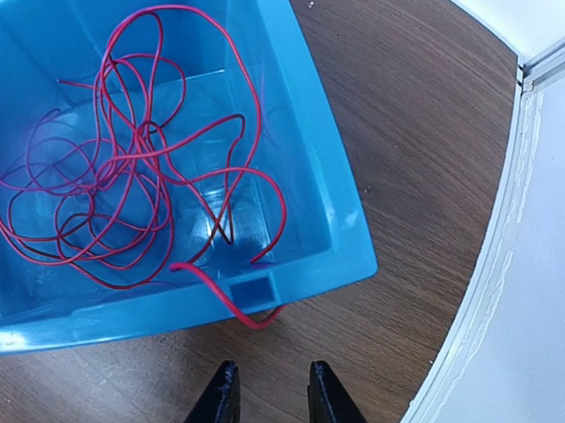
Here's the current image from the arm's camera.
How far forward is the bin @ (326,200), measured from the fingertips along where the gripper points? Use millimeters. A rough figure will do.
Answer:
19 mm.
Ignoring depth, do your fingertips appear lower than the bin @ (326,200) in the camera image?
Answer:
Yes.
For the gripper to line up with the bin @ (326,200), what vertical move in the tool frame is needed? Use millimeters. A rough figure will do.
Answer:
Up: 53 mm.
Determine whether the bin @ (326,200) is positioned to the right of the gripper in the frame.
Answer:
Yes.
